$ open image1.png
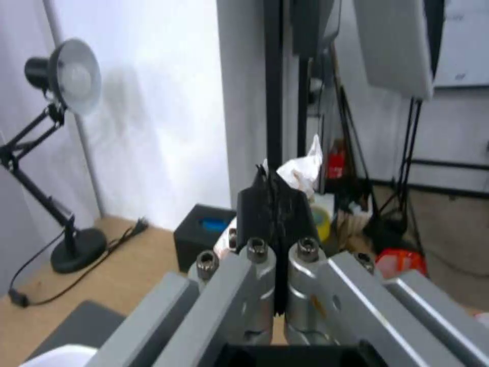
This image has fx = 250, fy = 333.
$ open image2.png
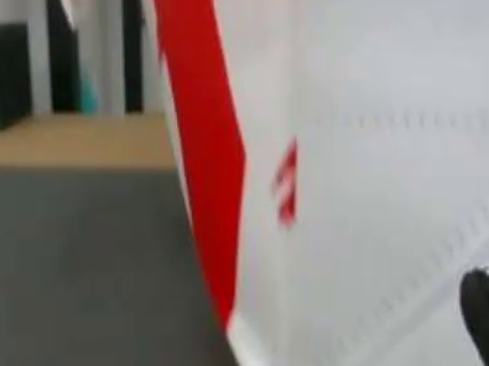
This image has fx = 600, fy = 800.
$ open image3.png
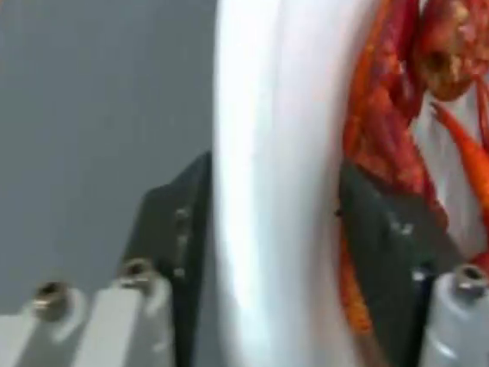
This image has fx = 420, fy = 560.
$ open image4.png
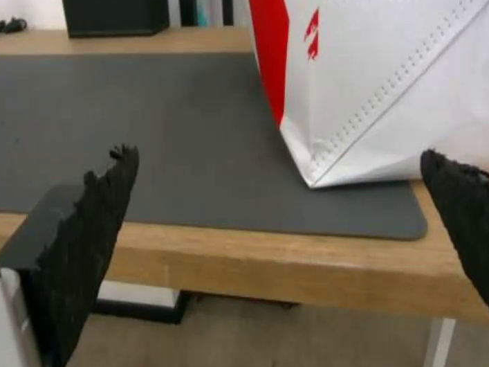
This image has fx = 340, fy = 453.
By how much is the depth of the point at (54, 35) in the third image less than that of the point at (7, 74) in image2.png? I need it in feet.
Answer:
2.0 ft
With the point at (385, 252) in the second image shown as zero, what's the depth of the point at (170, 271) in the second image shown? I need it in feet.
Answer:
~0.6 ft
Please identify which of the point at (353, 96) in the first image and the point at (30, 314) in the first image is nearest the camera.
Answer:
the point at (30, 314) in the first image
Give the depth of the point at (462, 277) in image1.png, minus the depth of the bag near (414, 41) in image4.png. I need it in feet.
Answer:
4.9 ft
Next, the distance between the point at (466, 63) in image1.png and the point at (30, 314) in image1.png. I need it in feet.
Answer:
~10.3 ft
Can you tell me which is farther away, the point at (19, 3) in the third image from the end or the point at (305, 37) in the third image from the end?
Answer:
the point at (19, 3) in the third image from the end
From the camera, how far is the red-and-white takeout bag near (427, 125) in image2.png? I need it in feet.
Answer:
~0.7 ft
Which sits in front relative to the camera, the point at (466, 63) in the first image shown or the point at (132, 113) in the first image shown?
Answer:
the point at (132, 113) in the first image shown
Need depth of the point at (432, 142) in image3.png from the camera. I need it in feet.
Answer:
~0.5 ft
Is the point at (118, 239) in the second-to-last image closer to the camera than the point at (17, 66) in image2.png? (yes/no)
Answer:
yes
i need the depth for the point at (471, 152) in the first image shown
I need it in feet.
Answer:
~8.1 ft
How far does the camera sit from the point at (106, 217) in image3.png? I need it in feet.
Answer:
~0.5 ft
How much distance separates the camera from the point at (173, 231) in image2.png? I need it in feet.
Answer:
~1.5 ft
